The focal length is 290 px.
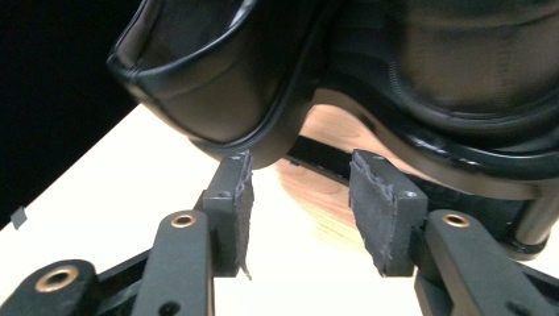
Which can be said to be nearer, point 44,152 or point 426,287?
point 426,287

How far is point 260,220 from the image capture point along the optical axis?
277mm

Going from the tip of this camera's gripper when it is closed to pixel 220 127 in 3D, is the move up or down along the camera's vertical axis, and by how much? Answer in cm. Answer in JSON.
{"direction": "up", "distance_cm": 2.4}

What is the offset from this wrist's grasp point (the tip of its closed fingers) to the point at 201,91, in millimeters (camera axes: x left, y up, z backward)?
(46, 38, -25)

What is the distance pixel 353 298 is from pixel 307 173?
0.12 m

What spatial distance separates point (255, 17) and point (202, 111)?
0.05 metres

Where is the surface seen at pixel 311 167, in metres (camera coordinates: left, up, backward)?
(-0.033, -0.010, -0.285)

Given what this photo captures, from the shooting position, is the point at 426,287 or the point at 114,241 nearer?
the point at 426,287

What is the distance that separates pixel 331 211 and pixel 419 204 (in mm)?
188

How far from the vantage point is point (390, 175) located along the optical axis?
0.08 metres

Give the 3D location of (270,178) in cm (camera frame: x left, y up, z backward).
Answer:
(0.8, -2.2, -30.3)

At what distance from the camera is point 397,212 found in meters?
0.07

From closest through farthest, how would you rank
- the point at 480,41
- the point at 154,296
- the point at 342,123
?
the point at 154,296, the point at 480,41, the point at 342,123

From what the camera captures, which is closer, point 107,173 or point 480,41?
point 480,41

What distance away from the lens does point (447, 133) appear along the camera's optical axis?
13.4cm

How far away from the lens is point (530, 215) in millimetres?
155

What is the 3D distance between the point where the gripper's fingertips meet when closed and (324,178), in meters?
0.17

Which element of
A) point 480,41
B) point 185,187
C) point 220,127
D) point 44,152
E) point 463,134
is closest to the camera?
point 480,41

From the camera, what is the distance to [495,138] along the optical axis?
12.4cm

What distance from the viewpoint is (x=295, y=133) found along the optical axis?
194 millimetres

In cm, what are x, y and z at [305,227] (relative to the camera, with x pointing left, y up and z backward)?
(-2.3, -6.2, -25.5)

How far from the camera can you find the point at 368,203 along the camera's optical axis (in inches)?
3.42

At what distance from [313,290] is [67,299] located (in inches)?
7.84

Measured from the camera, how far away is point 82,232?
0.36 meters

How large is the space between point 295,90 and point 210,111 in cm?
5.7

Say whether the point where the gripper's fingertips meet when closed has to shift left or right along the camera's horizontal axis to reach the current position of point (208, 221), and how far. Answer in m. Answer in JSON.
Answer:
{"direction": "left", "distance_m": 0.026}

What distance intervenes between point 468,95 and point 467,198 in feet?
0.39
